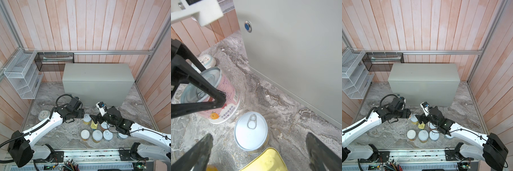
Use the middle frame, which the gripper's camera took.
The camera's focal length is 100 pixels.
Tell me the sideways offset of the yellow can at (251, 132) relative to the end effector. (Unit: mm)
left: 13 mm

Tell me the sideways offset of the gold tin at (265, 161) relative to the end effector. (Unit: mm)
right: 16 mm

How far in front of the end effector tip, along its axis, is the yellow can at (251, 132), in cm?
about 7.9 cm

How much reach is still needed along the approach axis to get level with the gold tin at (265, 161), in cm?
about 3.8 cm

